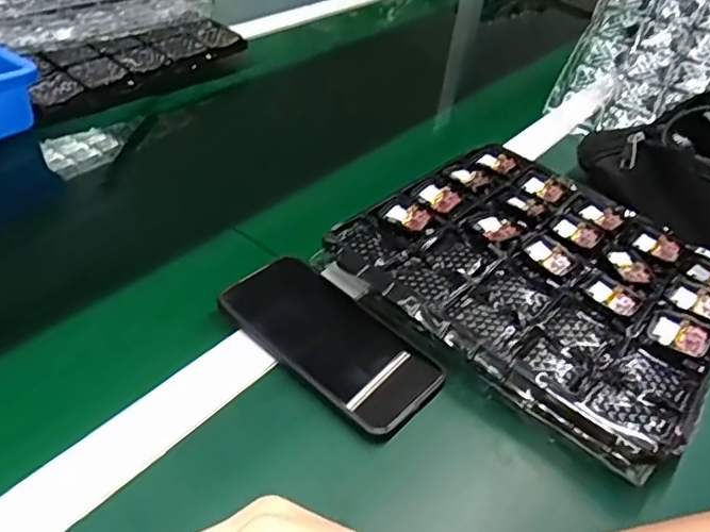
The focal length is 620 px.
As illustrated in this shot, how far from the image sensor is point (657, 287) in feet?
1.63

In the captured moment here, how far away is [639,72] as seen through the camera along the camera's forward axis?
30.15 inches

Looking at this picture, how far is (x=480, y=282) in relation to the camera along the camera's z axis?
1.572 ft

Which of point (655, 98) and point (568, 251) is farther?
point (655, 98)

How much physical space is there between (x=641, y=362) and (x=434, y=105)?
117.9cm

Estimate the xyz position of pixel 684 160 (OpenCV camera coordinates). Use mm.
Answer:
(296, -95, 548)

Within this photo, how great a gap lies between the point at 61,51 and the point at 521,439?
643 millimetres

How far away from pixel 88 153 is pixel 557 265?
2.010ft

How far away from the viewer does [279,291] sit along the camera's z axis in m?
0.46

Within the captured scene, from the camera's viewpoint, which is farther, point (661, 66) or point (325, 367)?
point (661, 66)

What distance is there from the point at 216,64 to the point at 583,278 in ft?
1.75

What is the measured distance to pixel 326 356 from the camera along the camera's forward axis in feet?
1.38

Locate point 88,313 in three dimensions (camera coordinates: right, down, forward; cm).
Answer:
(-26.0, 4.6, 61.0)

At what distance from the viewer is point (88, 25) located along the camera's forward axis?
713 millimetres

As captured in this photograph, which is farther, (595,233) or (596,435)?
(595,233)

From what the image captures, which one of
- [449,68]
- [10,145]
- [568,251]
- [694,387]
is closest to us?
[694,387]

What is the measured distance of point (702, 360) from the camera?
0.44m

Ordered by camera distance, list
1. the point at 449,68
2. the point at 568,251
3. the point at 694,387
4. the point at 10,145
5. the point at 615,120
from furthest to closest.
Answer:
the point at 449,68 → the point at 615,120 → the point at 10,145 → the point at 568,251 → the point at 694,387

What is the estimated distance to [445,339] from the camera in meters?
0.42

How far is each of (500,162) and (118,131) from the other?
1.735 feet

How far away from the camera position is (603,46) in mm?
781

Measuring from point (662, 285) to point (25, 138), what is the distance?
62.1 cm

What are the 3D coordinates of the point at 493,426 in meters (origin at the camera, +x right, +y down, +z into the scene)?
(0.094, 0.108, 0.415)
